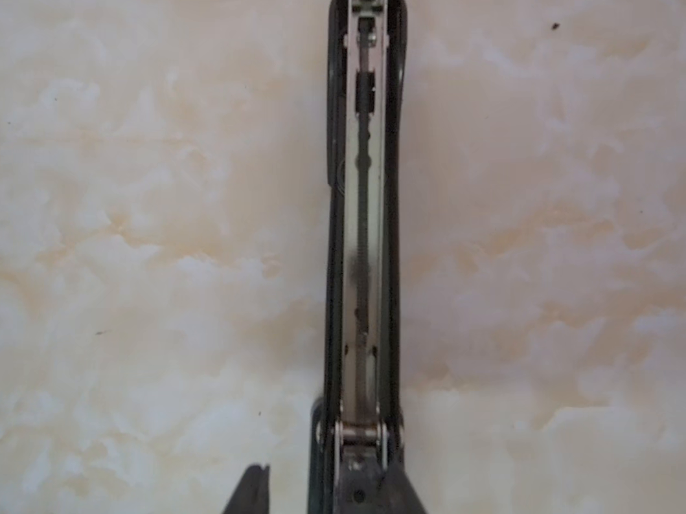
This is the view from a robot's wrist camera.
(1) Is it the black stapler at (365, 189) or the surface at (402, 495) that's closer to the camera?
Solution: surface at (402, 495)
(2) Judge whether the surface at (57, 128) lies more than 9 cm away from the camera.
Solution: Yes
